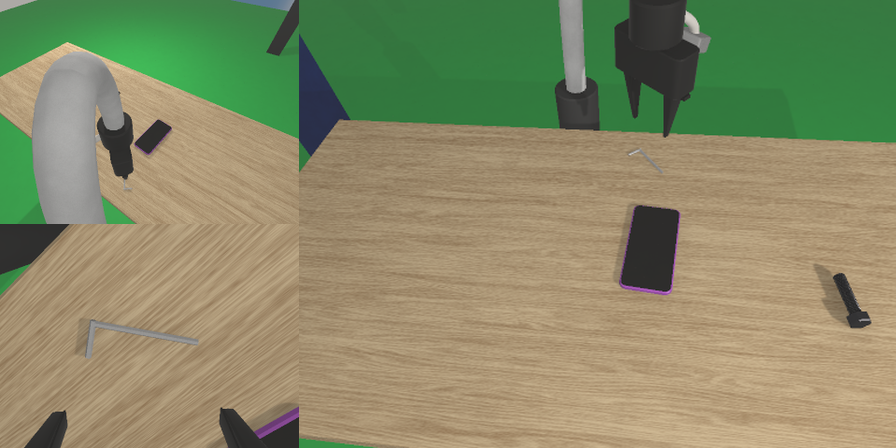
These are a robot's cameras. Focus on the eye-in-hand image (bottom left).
What forward advance puts the fingertips level with the hex key (centimeters)? No need to be exact. Return JSON.
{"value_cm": 8}
